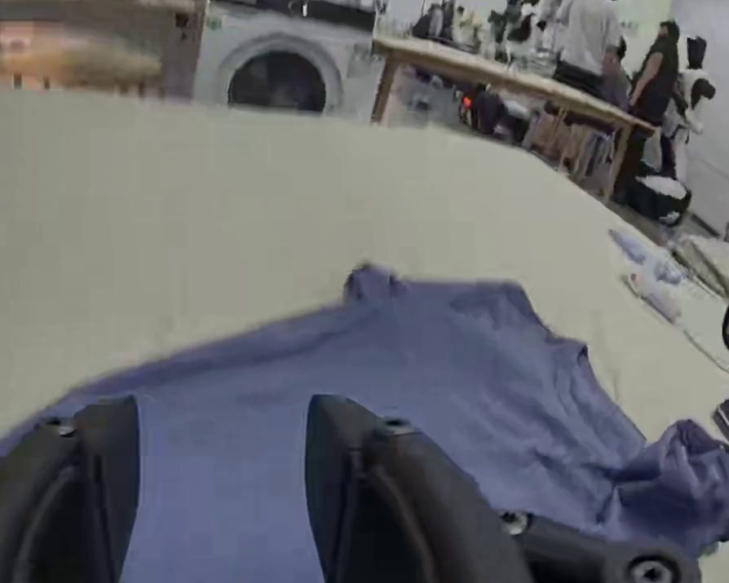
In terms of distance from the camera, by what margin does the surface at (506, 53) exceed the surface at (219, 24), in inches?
115.5
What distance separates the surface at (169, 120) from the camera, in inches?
30.6
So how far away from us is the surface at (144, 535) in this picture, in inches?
9.4
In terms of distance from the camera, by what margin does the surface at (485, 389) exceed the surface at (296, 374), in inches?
2.3
